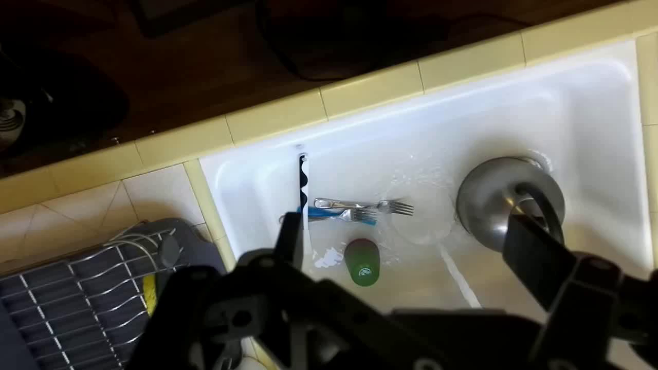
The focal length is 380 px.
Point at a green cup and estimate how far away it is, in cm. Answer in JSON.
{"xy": [363, 267], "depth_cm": 74.0}
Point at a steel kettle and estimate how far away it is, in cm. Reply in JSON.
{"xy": [488, 200], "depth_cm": 74.3}
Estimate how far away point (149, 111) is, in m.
1.521
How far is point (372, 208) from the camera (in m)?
0.820
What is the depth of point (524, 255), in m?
0.143
